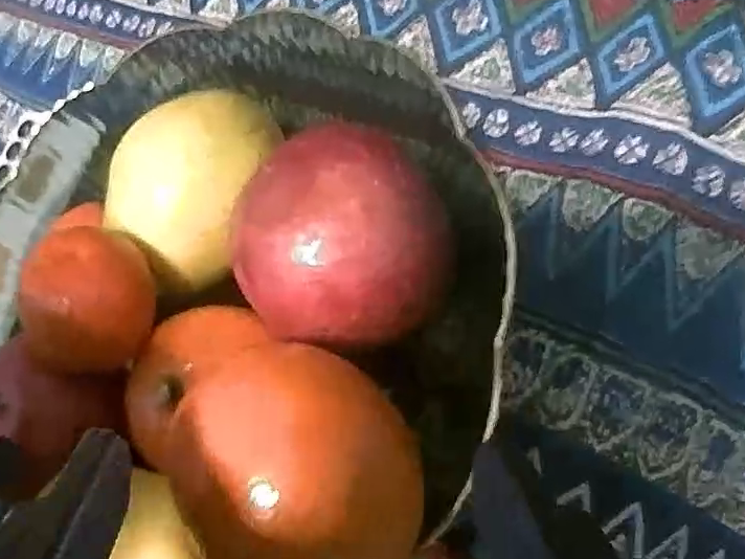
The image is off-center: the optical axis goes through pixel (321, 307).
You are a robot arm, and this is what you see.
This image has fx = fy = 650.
Q1. Express the location of the large dark red apple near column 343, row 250 relative to the camera as a 3D vector in centimetres, with the axes being x right, y down, z forward.
A1. (1.2, -0.8, 16.2)

